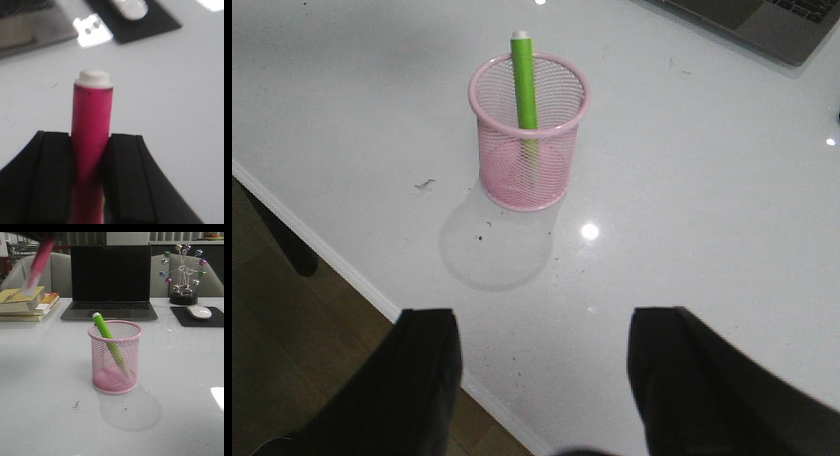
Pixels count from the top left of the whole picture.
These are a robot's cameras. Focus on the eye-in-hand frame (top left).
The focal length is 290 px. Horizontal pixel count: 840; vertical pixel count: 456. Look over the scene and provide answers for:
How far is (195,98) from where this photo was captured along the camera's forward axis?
1.657 feet

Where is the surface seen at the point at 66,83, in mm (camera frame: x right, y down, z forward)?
(-74, -46, 472)

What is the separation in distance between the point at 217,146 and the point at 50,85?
26.8 cm

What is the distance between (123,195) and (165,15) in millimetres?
610

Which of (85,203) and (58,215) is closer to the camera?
(58,215)

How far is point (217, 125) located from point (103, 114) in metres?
0.41

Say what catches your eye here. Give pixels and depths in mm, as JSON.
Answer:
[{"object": "magenta marker", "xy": [90, 123], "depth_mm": 105}]

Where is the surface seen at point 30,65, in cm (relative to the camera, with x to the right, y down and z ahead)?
(-13.6, -7.8, 48.0)

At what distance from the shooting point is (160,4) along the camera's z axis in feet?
2.17

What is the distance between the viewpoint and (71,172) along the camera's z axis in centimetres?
10.3

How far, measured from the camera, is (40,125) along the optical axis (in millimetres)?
415

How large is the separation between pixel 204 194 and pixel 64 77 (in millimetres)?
266

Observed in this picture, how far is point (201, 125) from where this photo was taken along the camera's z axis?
470 millimetres

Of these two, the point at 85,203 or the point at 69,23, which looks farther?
the point at 69,23

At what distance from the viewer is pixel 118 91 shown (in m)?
0.48

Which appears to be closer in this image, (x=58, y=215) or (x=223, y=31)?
(x=58, y=215)

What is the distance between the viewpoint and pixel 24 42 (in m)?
0.50

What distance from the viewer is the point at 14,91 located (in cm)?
44.2
